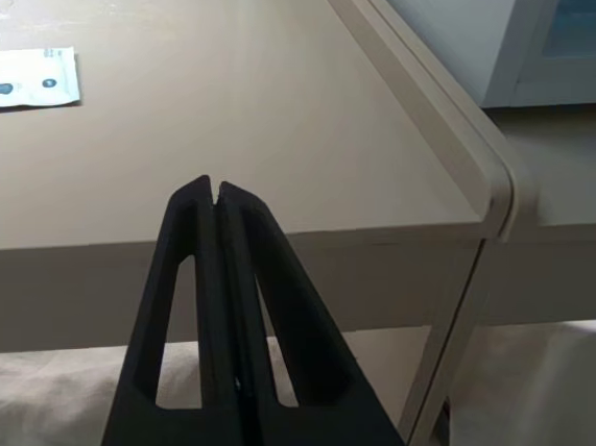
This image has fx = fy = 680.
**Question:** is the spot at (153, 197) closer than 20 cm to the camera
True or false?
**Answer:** false

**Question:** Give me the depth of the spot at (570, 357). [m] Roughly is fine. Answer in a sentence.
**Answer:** Along the camera's viewing axis, the spot at (570, 357) is 0.77 m out.

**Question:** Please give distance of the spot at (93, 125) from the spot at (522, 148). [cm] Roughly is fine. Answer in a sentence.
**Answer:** The vector from the spot at (93, 125) to the spot at (522, 148) has a length of 31 cm.

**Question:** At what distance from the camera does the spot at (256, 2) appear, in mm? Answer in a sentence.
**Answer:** The camera sees the spot at (256, 2) at a depth of 721 mm.

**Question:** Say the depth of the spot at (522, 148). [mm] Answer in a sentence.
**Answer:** Seen from the camera, the spot at (522, 148) lies at a depth of 529 mm.

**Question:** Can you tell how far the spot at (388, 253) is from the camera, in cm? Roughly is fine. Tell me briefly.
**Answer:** The spot at (388, 253) sits 46 cm from the camera.

